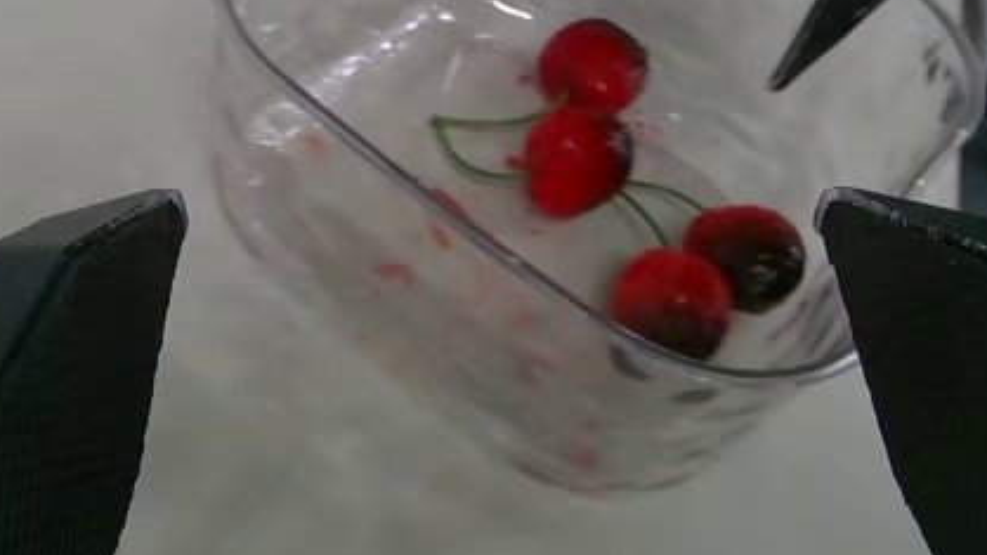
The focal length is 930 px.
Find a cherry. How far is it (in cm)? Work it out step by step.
Position in the image: (593, 67)
Opposite edges: (542, 52), (646, 75)
Apparent span = √((646 − 542)² + (75 − 52)²) = 107 px
True span ≈ 3.0 cm
Depth = focal length × true span ÷ apparent span = 930 × 3.0 ÷ 107 = 26.1 cm
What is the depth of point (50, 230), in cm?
8.4
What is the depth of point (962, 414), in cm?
7.5
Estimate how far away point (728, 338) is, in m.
0.225
